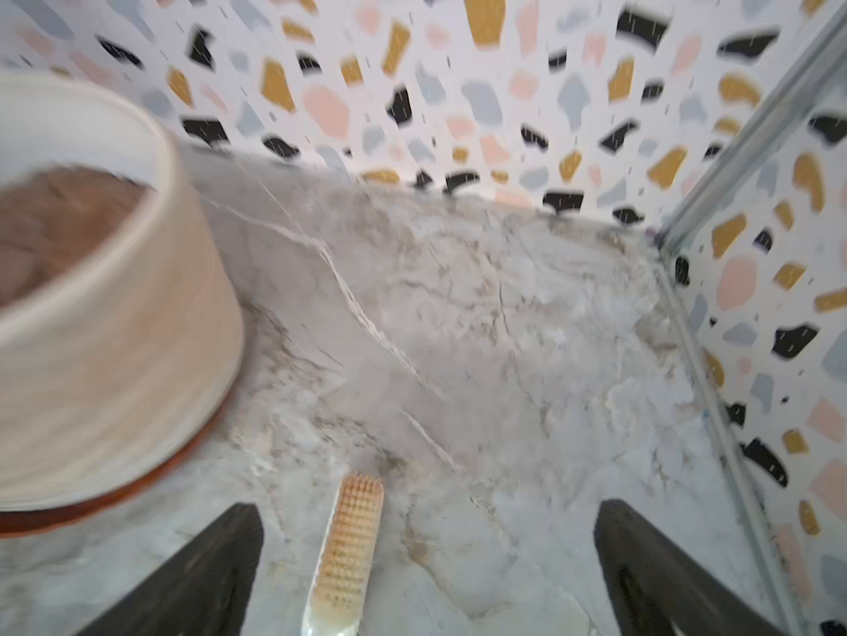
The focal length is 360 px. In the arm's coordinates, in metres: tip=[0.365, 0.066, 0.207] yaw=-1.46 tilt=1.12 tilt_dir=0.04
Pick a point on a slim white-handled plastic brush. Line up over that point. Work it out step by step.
Slim white-handled plastic brush: at (333, 610)
Going straight down, the gripper lands at: (394, 574)
Offset right in the image ≈ -0.036 m
Offset up in the image ≈ -0.019 m
Image right, in the arm's axes = (cos(yaw), sin(yaw)) = (cos(-1.46), sin(-1.46)) = (0.111, -0.994)
Image up, in the arm's axes = (-sin(yaw), cos(yaw)) = (0.994, 0.111)
Move = offset right * image right + offset up * image up = -0.036 * (0.111, -0.994) + (-0.019) * (0.994, 0.111) = (-0.023, 0.034) m
Target = tip + move = (0.365, 0.066) + (-0.023, 0.034) = (0.342, 0.100) m
Distance to move = sqrt((-0.023)^2 + 0.034^2) = 0.041 m
Lined up before moving (within 0.02 m)? 0.041 >= 0.02, so no
